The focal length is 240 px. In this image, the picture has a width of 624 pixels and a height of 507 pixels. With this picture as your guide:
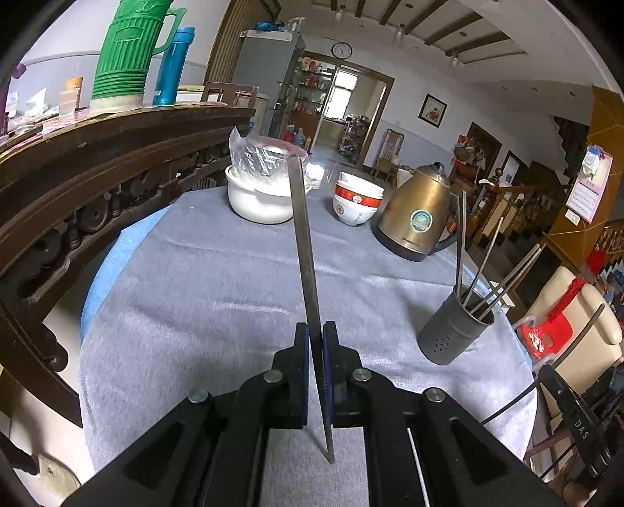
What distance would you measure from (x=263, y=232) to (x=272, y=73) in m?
2.651

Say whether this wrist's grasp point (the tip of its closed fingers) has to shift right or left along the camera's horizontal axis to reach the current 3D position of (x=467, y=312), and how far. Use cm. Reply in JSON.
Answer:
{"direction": "right", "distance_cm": 19.7}

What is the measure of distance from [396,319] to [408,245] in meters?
0.222

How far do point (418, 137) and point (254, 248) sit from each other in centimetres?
474.1

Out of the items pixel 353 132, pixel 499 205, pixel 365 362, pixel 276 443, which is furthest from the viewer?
pixel 353 132

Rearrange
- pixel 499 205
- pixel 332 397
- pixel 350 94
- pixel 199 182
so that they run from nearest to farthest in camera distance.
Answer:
pixel 332 397 < pixel 199 182 < pixel 499 205 < pixel 350 94

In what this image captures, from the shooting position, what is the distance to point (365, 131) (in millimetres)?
4107

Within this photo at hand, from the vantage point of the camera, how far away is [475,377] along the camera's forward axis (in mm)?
294

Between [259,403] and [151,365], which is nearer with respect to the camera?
[259,403]

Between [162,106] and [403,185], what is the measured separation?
1.847 ft

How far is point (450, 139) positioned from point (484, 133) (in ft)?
3.052

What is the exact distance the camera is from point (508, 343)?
0.374 metres

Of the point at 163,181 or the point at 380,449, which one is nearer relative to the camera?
the point at 380,449

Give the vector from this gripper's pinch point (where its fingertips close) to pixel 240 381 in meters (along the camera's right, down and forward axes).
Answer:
(-0.072, 0.080, 0.085)

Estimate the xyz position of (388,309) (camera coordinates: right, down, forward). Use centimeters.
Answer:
(12.6, 6.8, 37.2)

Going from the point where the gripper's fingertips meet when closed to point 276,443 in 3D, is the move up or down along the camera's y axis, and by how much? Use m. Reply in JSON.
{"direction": "down", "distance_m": 0.127}

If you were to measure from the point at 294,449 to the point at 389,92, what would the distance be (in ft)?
16.018

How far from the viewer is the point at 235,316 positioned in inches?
10.95

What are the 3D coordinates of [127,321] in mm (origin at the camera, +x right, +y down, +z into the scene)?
(-214, 63, 213)

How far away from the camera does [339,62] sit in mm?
3120

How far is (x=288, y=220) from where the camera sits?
51.0 cm

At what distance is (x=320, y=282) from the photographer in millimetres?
378

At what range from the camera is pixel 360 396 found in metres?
0.072

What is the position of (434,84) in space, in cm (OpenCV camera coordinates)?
(234.2, -347.0, 309.3)

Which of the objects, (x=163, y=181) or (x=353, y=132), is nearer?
(x=163, y=181)

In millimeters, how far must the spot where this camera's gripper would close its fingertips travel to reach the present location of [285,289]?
215

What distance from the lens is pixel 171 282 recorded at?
0.928 feet
